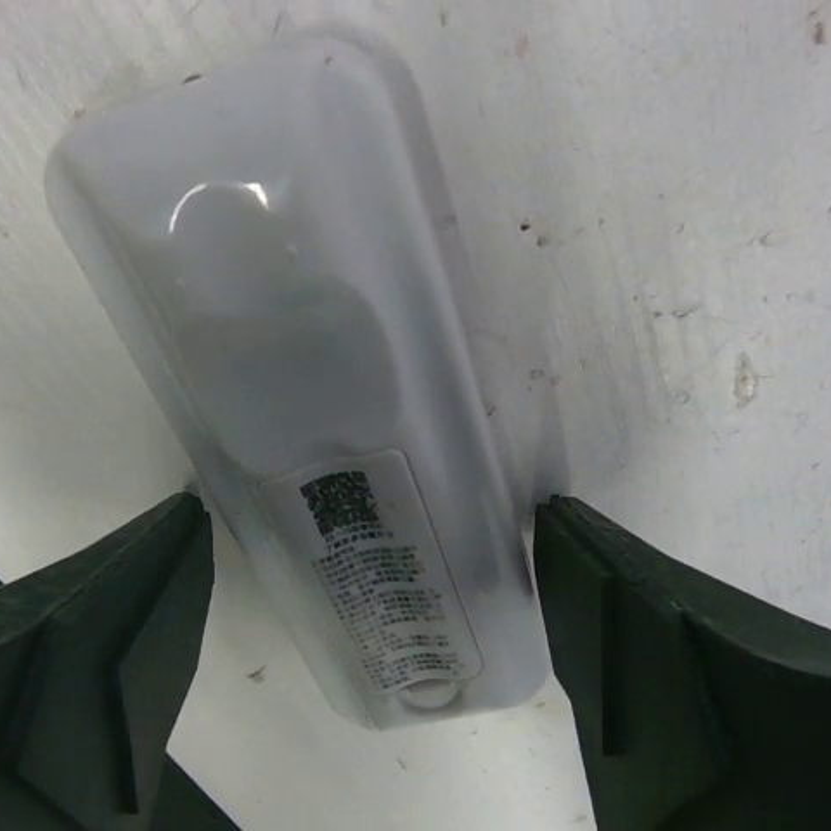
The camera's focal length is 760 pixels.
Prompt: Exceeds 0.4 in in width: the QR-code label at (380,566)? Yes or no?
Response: yes

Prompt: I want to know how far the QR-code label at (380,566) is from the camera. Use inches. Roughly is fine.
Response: 5

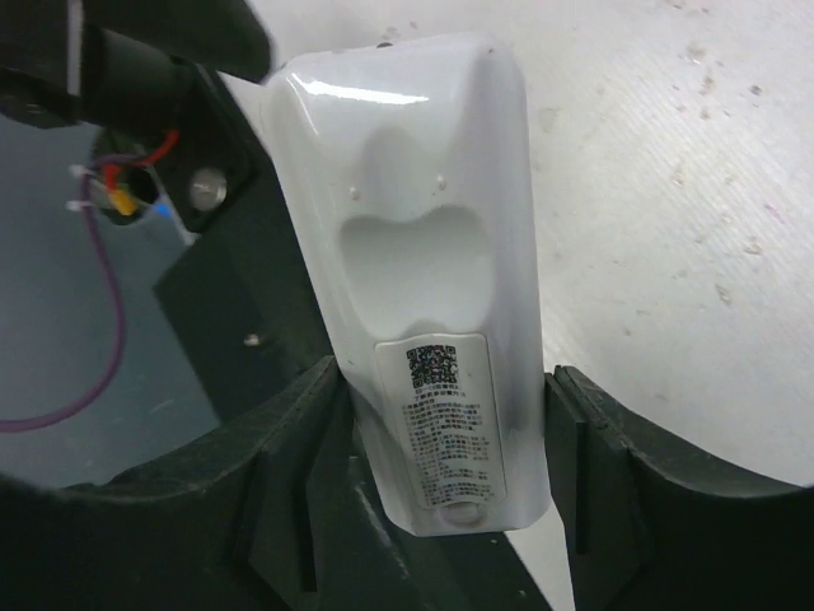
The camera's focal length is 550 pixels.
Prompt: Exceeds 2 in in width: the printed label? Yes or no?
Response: no

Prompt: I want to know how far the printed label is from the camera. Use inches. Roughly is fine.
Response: 5

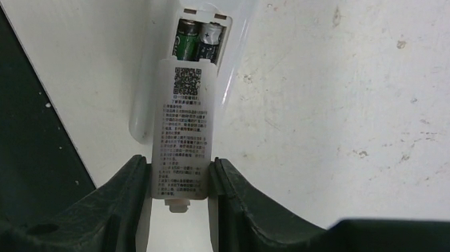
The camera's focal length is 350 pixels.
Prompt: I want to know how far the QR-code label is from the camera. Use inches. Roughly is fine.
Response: 5

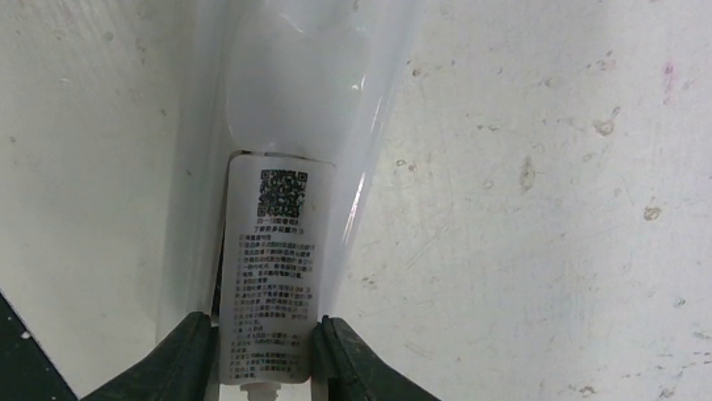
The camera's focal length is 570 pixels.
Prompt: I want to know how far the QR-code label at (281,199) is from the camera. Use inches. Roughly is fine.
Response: 5

